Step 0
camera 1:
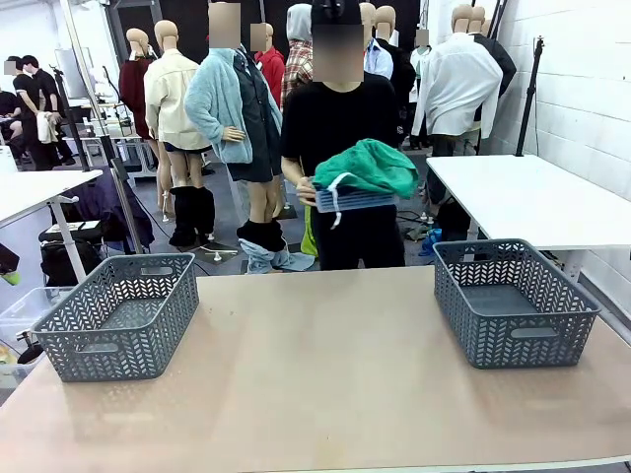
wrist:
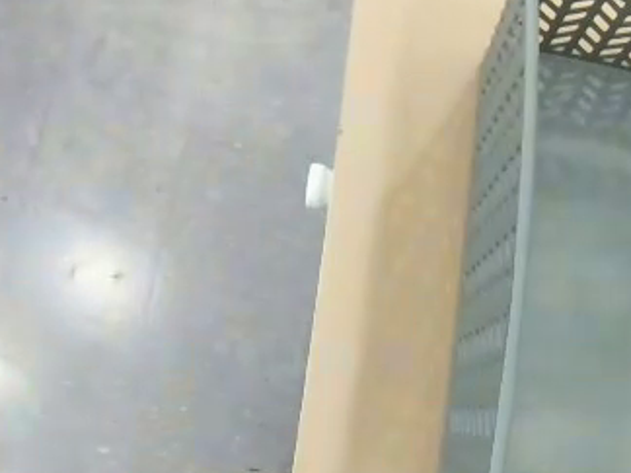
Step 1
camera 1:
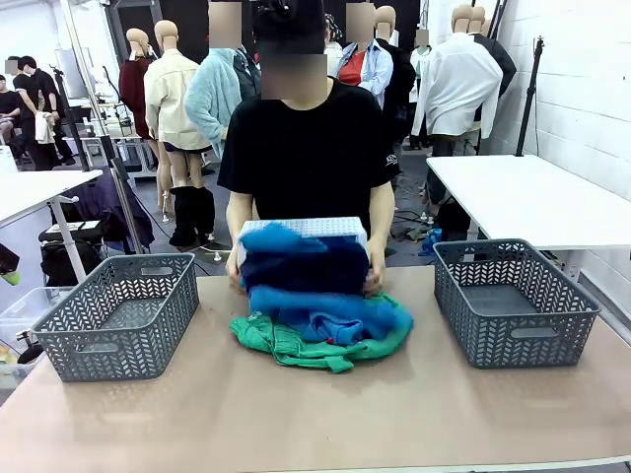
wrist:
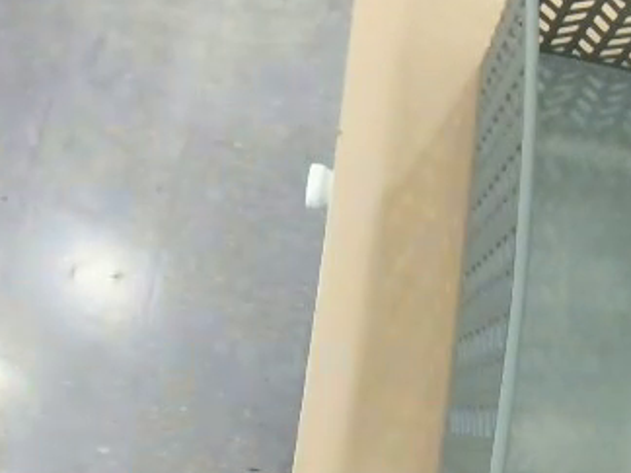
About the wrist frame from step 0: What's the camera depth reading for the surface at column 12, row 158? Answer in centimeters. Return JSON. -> {"value_cm": 128.0}
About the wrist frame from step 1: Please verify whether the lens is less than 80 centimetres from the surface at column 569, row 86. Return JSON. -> {"value": true}
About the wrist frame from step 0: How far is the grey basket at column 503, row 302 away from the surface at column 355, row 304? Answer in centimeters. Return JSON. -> {"value_cm": 12.0}
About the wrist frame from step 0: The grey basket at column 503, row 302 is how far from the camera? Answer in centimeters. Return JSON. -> {"value_cm": 25.2}
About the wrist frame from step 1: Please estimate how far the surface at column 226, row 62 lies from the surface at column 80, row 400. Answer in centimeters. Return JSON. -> {"value_cm": 68.5}
